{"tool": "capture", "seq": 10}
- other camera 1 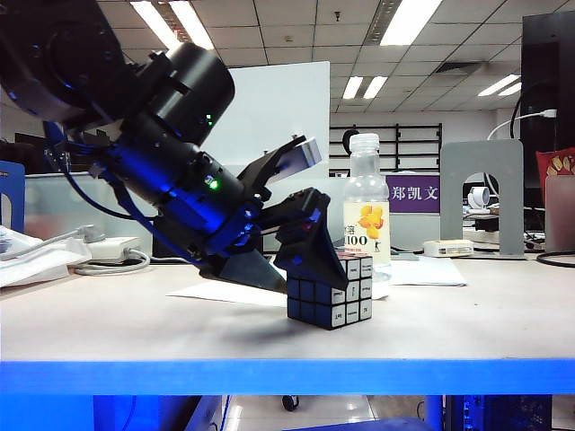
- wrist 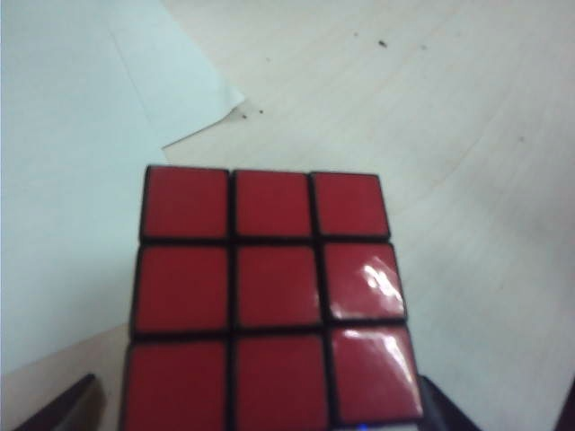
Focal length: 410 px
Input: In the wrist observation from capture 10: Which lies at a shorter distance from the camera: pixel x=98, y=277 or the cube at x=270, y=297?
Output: cube at x=270, y=297
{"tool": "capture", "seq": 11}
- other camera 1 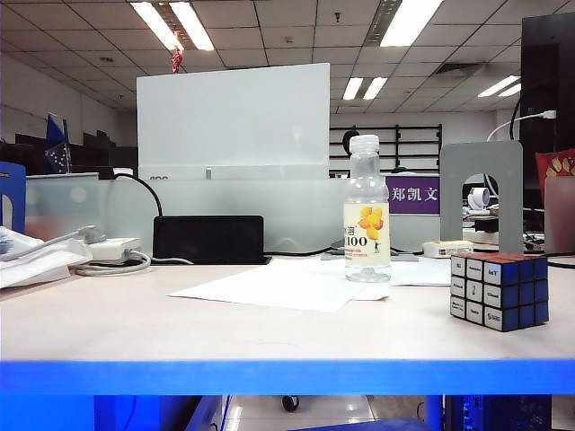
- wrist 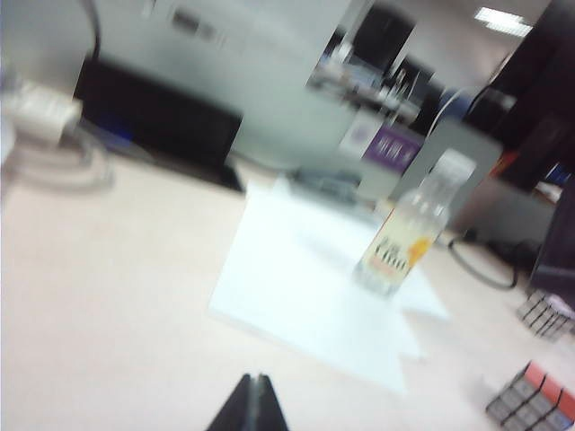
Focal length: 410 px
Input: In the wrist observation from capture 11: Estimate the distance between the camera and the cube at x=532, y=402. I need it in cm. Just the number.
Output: 40.7
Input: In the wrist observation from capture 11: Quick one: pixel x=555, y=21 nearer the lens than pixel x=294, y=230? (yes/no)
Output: No
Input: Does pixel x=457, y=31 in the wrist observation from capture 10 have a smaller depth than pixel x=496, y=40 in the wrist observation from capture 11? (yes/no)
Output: Yes
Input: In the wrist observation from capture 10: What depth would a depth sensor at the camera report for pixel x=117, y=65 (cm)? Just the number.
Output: 17.2
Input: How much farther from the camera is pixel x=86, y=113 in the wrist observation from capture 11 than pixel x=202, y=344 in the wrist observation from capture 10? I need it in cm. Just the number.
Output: 48.4
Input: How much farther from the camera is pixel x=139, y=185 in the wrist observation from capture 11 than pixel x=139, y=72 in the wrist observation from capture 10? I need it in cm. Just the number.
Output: 31.0
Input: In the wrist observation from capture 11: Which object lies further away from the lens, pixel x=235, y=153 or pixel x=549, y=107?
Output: pixel x=549, y=107
